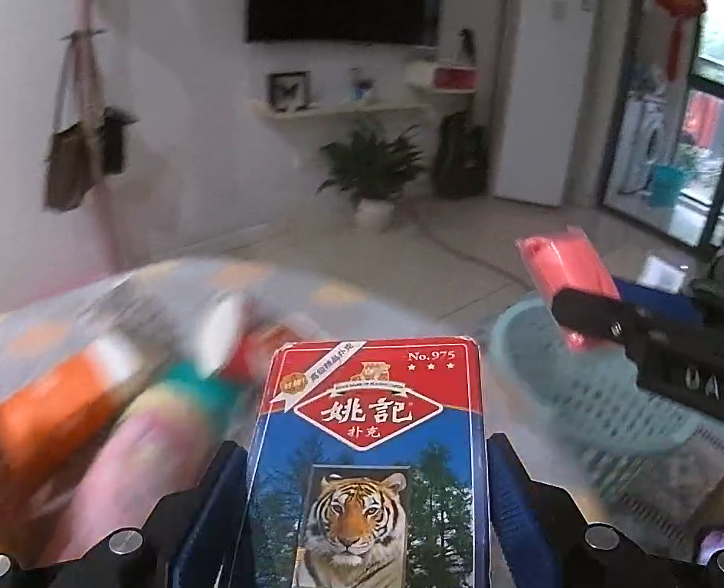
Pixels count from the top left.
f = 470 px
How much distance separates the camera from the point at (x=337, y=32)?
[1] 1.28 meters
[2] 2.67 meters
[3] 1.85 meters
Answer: 3
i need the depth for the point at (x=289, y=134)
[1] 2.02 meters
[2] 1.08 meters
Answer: 1
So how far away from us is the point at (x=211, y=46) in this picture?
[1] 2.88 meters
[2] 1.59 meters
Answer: 2
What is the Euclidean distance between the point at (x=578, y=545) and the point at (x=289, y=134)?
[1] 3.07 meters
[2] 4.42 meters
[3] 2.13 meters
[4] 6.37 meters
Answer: 3
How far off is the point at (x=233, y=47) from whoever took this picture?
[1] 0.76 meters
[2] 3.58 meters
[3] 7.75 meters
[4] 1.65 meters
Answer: 4
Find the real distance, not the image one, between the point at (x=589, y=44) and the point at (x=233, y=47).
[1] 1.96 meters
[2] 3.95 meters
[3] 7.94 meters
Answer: 1
